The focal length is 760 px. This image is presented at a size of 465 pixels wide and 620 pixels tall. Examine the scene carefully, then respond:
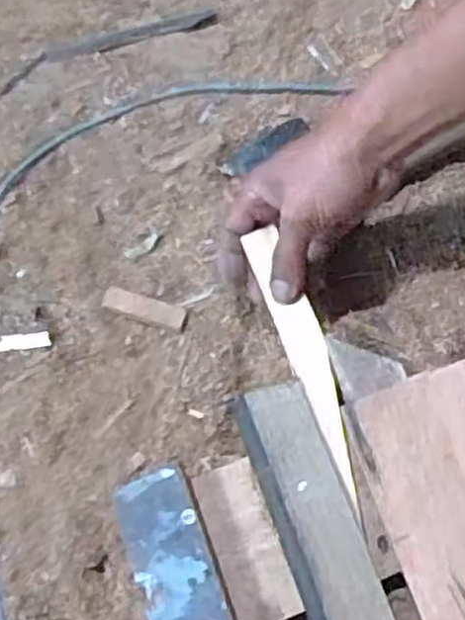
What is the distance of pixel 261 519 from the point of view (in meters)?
0.506

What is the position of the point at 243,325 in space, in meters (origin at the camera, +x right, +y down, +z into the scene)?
(0.009, 0.012, 0.580)

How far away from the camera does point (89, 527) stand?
21.03 inches

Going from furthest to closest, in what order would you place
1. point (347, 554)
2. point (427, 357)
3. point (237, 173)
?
point (237, 173) > point (427, 357) > point (347, 554)

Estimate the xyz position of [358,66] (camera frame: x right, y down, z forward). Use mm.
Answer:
(109, -209, 656)

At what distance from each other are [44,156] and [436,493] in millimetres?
405

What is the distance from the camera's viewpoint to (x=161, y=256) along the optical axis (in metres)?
0.611

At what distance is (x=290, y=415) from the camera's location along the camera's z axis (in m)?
0.502

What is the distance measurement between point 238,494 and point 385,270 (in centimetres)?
20.6

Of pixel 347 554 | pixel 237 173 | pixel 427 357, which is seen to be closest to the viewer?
pixel 347 554

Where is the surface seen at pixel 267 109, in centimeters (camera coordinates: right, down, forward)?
(3.0, -16.7, 64.0)

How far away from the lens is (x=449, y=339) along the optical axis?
559 mm

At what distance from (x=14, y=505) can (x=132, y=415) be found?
4.00 inches

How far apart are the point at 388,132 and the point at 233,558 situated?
0.289m

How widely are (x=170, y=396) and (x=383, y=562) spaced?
192 mm

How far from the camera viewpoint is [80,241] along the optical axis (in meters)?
0.619

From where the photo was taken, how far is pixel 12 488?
55.1 centimetres

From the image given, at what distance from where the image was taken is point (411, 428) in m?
0.491

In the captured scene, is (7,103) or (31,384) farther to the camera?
(7,103)

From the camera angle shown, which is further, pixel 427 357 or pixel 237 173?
pixel 237 173

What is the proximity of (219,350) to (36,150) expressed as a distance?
0.230 meters

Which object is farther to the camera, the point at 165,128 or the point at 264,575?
the point at 165,128

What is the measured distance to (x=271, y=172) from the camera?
503mm
